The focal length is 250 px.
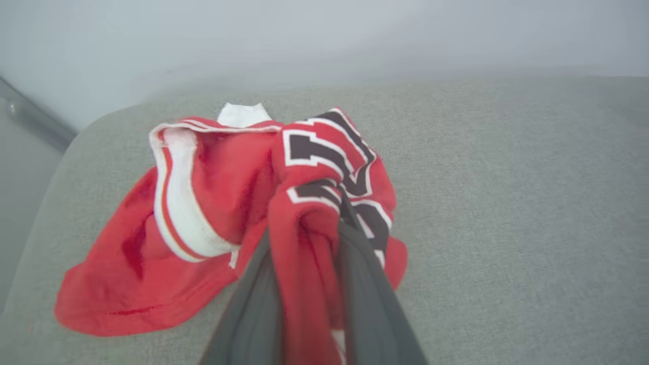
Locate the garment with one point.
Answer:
(203, 202)

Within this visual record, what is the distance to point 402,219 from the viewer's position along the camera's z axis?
0.225m

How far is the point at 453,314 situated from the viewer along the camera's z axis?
0.188 meters

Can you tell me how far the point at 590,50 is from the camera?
1.703ft

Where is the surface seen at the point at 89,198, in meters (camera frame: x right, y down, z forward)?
(-0.227, 0.023, 0.233)

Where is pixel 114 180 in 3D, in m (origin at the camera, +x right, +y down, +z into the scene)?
(-0.208, 0.005, 0.242)

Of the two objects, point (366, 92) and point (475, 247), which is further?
point (366, 92)

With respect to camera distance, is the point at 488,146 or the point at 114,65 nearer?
the point at 488,146

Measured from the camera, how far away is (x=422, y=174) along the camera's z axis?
0.251 m

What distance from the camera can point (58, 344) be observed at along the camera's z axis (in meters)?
0.176

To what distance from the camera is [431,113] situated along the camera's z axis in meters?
0.302

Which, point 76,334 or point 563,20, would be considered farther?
point 563,20

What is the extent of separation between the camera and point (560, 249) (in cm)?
21.7

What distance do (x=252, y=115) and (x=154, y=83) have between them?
1.013 feet

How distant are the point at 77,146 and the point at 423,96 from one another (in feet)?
1.404

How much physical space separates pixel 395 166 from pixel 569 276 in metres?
0.178

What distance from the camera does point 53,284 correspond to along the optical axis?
0.646 feet

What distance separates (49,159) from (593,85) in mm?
1012
